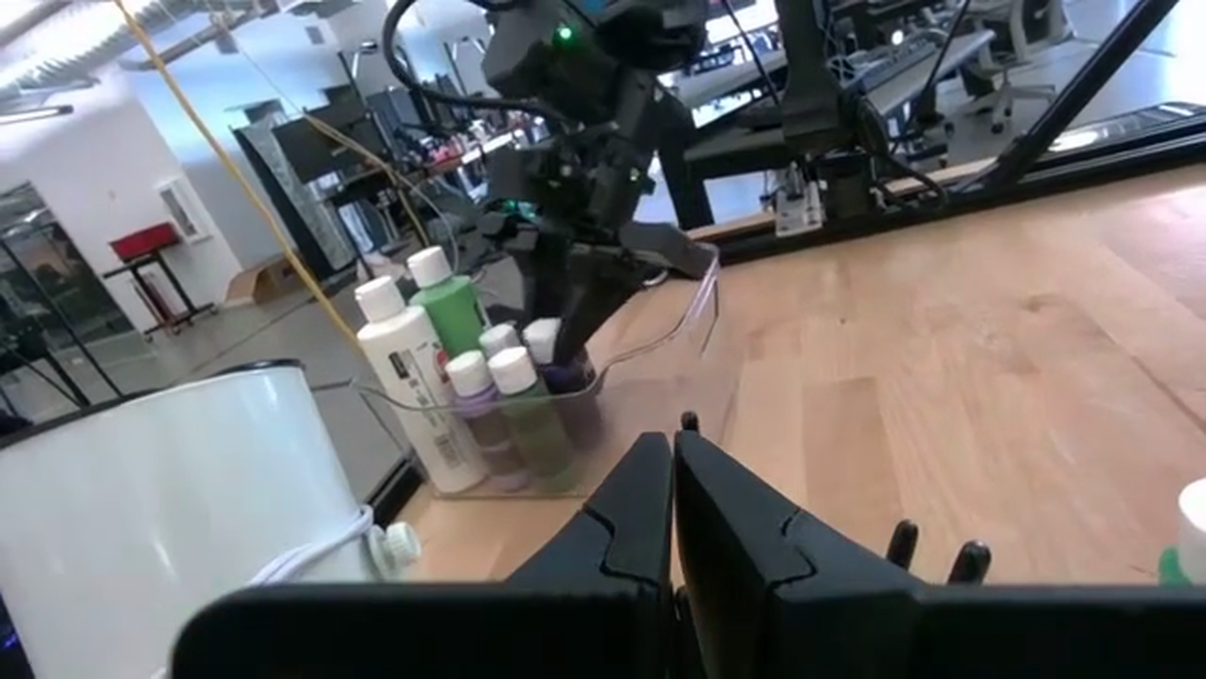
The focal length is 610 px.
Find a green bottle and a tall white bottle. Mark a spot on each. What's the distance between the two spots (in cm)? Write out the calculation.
Green bottle: at (445, 295), depth ~ 44.2 cm
Tall white bottle: at (400, 340), depth ~ 41.1 cm
Gap across the image ~ 4.0 cm
Depth gap = 44.2 - 41.1 = 3.1 cm
Distance = sqrt(gap across the image**2 + depth gap**2) = sqrt(4.0**2 + 3.1**2) = 5.1 cm
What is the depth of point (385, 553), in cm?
23.0
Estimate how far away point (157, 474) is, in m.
0.18
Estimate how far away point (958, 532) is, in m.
0.29
